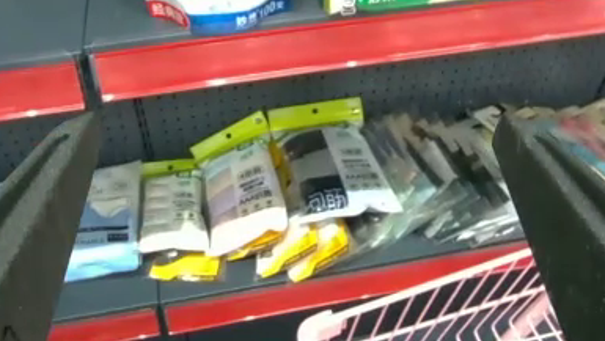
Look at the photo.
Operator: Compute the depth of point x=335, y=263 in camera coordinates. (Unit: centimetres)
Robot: Roughly 77.4 centimetres
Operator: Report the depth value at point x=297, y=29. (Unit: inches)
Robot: Roughly 17.1 inches
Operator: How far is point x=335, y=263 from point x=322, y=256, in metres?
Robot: Roughly 0.033 metres
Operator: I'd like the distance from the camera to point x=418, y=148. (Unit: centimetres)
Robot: Roughly 90.9 centimetres
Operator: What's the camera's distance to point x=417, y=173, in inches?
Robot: Roughly 34.1 inches
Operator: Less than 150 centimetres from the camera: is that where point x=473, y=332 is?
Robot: Yes
